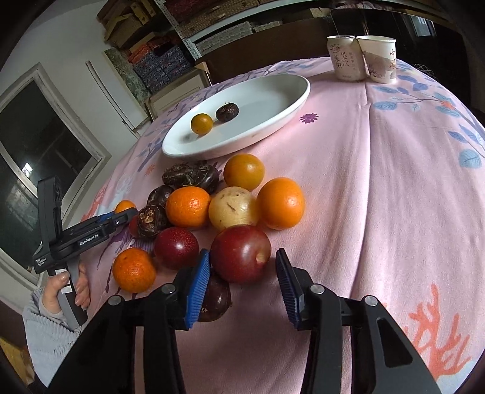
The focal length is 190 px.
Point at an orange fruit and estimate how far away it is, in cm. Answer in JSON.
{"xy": [280, 200], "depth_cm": 12.2}
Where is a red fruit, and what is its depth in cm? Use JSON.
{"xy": [241, 249], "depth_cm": 10.7}
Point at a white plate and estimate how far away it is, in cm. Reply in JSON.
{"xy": [268, 101], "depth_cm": 27.9}
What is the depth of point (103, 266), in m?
0.22
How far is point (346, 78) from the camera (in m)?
0.24
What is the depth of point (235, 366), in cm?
8.7
